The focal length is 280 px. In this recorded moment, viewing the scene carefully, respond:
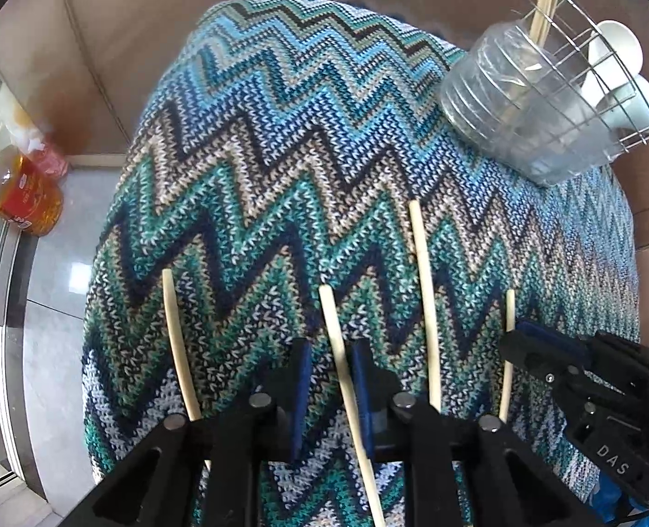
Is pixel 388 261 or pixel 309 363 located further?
pixel 388 261

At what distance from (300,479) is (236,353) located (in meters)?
0.070

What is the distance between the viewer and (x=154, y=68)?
0.271 m

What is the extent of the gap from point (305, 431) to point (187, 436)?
2.55 inches

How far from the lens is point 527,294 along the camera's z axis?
6.16 inches

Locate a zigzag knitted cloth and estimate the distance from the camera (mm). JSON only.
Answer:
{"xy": [290, 156], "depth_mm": 136}

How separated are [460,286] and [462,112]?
0.117 m

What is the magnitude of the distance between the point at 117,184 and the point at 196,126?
50 mm

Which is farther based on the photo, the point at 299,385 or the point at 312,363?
the point at 312,363

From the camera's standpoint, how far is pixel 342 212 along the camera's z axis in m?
0.137

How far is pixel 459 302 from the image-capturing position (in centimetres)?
14.2

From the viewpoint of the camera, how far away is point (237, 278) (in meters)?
0.120

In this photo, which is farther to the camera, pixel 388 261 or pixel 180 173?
pixel 388 261

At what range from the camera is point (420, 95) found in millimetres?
171

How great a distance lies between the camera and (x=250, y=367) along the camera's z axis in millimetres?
114

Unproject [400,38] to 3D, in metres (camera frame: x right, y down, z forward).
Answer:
(0.065, -0.204, 0.188)

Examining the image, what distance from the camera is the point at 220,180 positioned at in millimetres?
123

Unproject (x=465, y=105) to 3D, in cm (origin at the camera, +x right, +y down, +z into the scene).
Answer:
(9.2, -10.5, 14.9)
